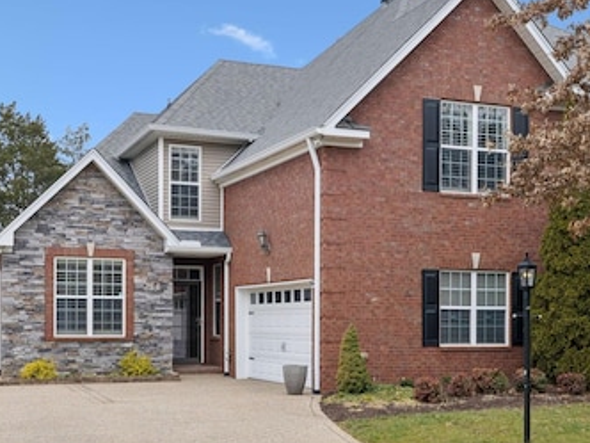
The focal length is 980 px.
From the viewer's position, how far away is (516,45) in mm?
20535

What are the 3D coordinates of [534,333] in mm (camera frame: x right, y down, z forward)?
(4742, 2220, 19249)

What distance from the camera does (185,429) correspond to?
1402 centimetres

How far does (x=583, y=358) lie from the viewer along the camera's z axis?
18.1 metres

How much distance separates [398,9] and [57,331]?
1076cm

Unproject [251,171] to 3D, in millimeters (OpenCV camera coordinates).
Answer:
(-1000, -1148, 22802)

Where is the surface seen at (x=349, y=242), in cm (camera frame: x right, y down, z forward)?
(106, 42, 1905)

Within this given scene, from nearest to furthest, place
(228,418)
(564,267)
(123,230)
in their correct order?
(228,418), (564,267), (123,230)

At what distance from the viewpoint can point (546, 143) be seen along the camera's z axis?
1099cm

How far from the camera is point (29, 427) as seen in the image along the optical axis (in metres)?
14.2

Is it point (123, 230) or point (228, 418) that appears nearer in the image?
point (228, 418)

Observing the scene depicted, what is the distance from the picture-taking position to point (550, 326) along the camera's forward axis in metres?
18.7

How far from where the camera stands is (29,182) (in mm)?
39386

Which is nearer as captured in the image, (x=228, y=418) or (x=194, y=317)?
(x=228, y=418)

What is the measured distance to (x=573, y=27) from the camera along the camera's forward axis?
1162 centimetres

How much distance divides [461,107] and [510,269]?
350 centimetres

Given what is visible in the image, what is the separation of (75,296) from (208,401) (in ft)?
19.7

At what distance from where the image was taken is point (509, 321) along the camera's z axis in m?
20.2

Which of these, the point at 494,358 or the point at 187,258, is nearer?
the point at 494,358

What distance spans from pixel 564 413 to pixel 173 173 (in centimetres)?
1267

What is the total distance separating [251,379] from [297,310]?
2.93m

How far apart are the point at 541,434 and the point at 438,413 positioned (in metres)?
2.35

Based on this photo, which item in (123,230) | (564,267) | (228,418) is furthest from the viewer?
(123,230)
